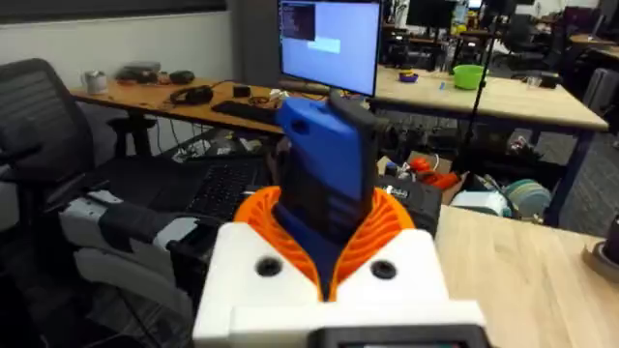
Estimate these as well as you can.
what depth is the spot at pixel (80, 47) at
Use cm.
195.8
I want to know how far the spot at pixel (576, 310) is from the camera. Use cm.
60.5
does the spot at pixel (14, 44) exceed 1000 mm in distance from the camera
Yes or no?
yes
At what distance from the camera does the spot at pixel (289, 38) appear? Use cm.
164.4
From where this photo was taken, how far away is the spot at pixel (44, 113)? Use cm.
153.2
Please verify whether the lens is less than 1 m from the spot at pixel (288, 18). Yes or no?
no
